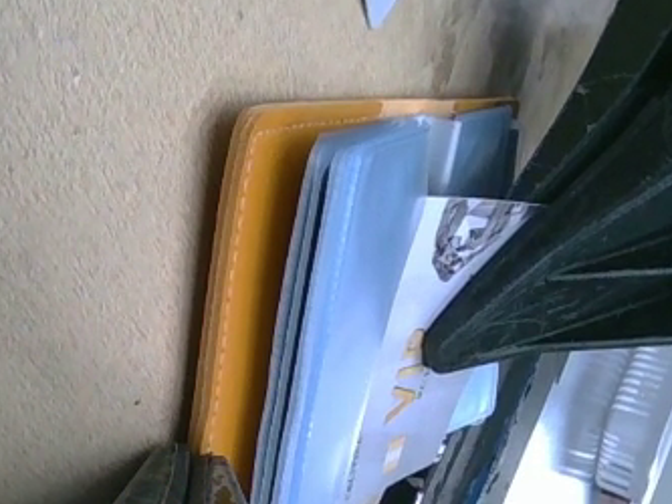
In three-dimensional space, how far apart are the surface at (x=459, y=51) and the surface at (x=130, y=248), in m? Just the number. -> 0.130
In three-dimensional space, how far apart are the surface at (x=299, y=111) and the surface at (x=116, y=57), in m? Just the number. -> 0.041
In three-dimensional space, how far apart are the surface at (x=568, y=136) and the surface at (x=420, y=11), in m? Just the number. -> 0.050
Is distance camera to the surface at (x=420, y=11) smaller than 0.44 m? -> Yes.
what depth is the surface at (x=130, y=248) at
In m, please. Just the number. -> 0.125
Is the surface at (x=299, y=111) set back farther from the camera than the surface at (x=568, y=136)? -> No.
Camera distance of the surface at (x=321, y=158), in m? Just the number. -> 0.143
